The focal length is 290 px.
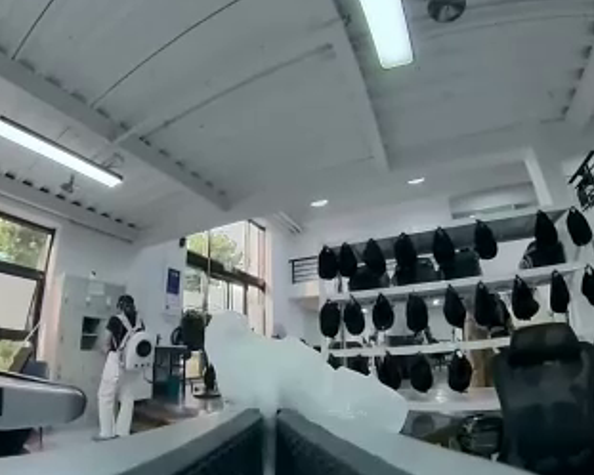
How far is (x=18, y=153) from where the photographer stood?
7.307 ft

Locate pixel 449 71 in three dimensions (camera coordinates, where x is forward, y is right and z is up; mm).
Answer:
(1902, 1118, 1223)

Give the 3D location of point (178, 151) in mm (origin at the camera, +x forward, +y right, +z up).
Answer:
(2648, -1128, 854)

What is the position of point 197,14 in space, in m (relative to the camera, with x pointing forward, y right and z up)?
(1.455, -0.548, 1.334)

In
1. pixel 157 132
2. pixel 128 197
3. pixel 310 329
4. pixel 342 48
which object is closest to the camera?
pixel 342 48

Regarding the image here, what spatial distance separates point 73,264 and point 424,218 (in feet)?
23.446

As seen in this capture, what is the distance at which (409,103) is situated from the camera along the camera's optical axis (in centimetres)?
222.3

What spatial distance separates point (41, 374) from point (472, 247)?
400.2cm

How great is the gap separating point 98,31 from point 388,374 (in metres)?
2.886

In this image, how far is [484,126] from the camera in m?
2.415

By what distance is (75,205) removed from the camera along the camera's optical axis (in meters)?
3.284

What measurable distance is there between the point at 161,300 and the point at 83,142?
2.945 m

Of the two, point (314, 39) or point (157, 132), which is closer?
point (314, 39)

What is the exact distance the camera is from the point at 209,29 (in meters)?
1.562

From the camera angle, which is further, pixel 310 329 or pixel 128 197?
pixel 310 329

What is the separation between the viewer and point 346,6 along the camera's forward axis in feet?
4.839

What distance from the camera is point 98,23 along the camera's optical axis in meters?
1.351

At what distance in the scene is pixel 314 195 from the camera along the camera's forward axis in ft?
10.197

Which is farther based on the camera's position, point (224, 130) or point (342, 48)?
point (224, 130)

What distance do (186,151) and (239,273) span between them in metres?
3.909

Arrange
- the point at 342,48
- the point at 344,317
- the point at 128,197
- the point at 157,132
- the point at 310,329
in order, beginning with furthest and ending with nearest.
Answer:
the point at 310,329 → the point at 128,197 → the point at 157,132 → the point at 344,317 → the point at 342,48

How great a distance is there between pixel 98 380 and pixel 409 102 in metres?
4.325

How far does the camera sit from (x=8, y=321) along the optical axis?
8.258 feet
